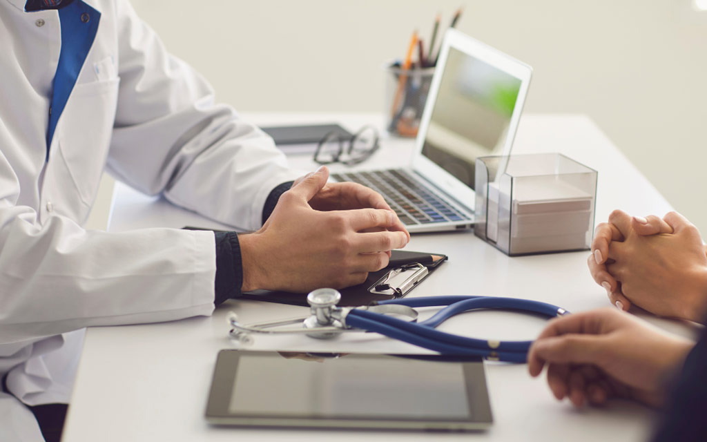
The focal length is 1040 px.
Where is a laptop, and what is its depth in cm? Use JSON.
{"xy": [454, 135], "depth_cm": 133.4}
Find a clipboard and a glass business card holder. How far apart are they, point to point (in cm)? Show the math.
Clipboard: at (374, 284), depth ≈ 105.2 cm
Glass business card holder: at (534, 203), depth ≈ 111.1 cm
Gap in the image plane ≈ 19.2 cm
Depth gap = 111.1 − 105.2 = 5.9 cm
Total distance = √(gap in the image plane² + depth gap²) = √(19.2² + 5.9²) = 20.1 cm
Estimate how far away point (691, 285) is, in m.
0.989
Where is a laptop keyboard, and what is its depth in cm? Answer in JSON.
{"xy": [407, 197], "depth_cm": 132.0}
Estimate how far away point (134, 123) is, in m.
1.357
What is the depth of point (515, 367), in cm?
91.6
